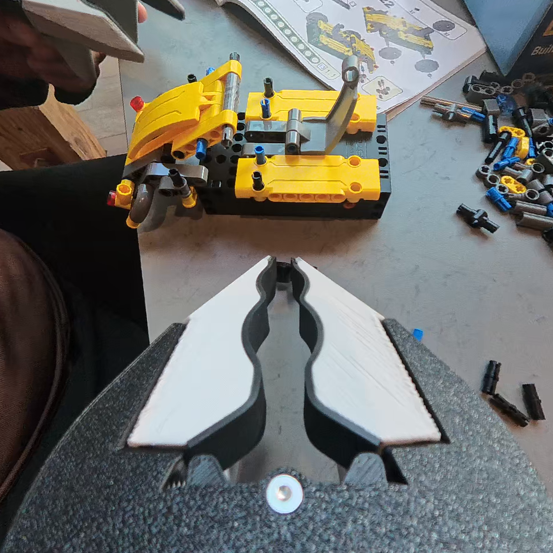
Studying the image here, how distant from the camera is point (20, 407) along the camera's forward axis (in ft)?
0.73

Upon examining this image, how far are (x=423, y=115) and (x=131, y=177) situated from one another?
7.57 inches

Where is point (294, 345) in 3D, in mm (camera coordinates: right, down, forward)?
(10, 36, 160)

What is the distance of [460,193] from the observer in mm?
191

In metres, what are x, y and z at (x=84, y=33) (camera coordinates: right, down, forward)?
(-0.111, -0.140, 0.196)

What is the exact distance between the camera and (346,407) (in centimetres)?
6.8

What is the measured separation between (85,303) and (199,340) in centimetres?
27.8

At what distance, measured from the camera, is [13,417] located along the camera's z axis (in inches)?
8.51

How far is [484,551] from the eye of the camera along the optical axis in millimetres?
42

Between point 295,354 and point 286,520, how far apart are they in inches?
4.36

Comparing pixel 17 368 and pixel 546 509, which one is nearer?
pixel 546 509

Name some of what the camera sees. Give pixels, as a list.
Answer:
- small black pin (282,275)

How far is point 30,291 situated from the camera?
0.896 feet

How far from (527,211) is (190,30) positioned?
28.2cm

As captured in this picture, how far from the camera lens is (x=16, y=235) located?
1.063ft

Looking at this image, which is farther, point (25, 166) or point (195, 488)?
point (25, 166)

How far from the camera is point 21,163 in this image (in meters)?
0.91

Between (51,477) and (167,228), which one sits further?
(167,228)
